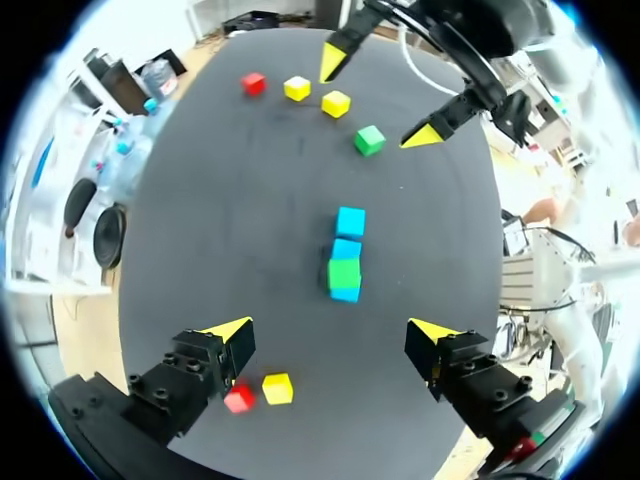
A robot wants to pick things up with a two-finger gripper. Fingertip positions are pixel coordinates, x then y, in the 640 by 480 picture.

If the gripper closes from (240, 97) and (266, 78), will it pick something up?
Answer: Yes

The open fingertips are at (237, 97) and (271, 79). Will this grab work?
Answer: Yes

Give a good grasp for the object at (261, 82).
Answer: [[242, 94], [266, 81]]

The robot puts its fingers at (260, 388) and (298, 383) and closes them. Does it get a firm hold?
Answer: Yes

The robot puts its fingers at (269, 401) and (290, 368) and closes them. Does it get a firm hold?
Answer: Yes

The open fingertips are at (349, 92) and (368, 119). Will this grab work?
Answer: No

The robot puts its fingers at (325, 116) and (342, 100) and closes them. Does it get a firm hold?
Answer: Yes

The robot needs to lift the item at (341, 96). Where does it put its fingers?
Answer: [[318, 105], [352, 109]]

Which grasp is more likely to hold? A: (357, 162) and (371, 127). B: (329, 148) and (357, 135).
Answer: A

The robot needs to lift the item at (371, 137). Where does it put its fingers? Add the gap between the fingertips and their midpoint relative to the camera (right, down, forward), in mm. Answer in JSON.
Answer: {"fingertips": [[354, 135], [375, 157]], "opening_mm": 49, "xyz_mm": [52, -146, 287]}

